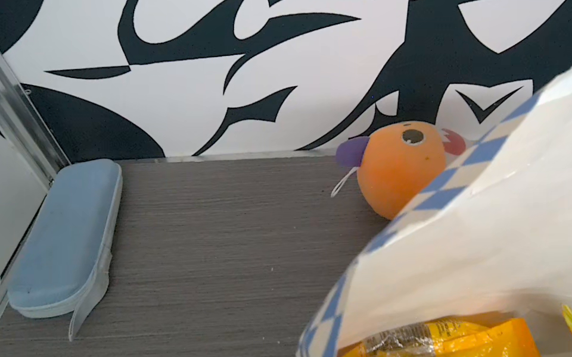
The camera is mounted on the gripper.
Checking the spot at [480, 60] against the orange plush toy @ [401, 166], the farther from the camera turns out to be the spot at [480, 60].
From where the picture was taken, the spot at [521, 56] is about 46.2 centimeters away.
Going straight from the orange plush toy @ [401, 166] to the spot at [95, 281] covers 32.0 centimeters.
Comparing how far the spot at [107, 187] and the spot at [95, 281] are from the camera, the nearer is the spot at [95, 281].
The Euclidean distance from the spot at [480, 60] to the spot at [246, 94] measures 29.0 centimeters.
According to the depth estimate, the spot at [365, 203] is 46.9 centimeters from the camera.
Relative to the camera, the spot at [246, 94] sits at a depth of 51.1 centimeters.
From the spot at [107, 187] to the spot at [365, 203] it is 30.5 centimeters.
